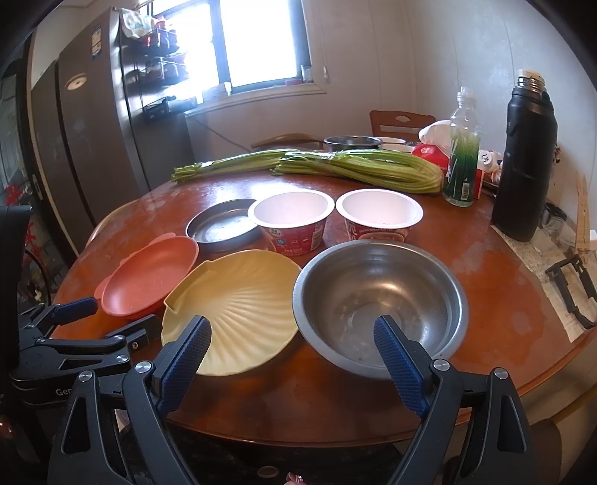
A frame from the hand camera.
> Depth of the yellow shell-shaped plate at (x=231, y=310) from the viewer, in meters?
Roughly 0.222 meters from the viewpoint.
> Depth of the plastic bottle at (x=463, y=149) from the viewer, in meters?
Roughly 0.294 meters from the viewpoint.
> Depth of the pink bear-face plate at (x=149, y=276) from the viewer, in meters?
Roughly 0.278 meters from the viewpoint.
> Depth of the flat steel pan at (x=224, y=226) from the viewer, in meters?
Roughly 0.372 meters from the viewpoint.
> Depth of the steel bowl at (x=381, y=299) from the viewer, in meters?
Roughly 0.214 meters from the viewpoint.
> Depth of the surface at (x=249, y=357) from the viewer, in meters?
Roughly 0.174 meters from the viewpoint.
